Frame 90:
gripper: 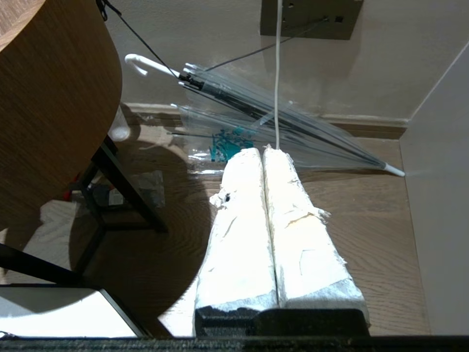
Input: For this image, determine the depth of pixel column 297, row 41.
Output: 61.9cm.
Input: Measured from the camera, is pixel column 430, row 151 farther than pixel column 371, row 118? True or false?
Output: False.
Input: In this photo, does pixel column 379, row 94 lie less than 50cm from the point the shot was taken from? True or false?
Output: False.
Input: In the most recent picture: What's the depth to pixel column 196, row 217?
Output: 75.9cm.
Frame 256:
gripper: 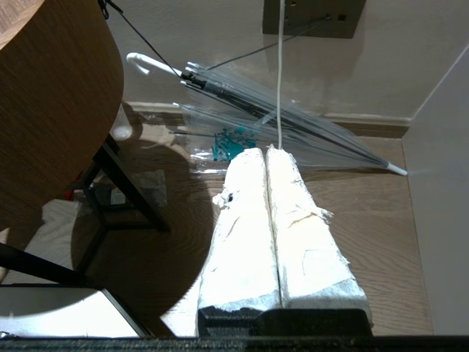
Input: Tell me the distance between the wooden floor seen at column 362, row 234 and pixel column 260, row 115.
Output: 35.9cm.
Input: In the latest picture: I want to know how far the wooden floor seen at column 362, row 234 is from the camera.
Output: 71.7cm.
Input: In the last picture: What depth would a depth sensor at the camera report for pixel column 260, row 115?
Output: 70.5cm.
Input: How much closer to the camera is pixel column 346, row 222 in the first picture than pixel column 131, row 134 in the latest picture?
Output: 12.5cm.
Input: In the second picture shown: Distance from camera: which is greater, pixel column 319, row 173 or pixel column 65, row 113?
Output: Pixel column 319, row 173.
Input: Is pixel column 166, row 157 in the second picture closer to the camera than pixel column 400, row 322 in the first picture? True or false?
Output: False.
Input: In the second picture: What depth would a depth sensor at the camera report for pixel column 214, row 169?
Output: 80.2cm.
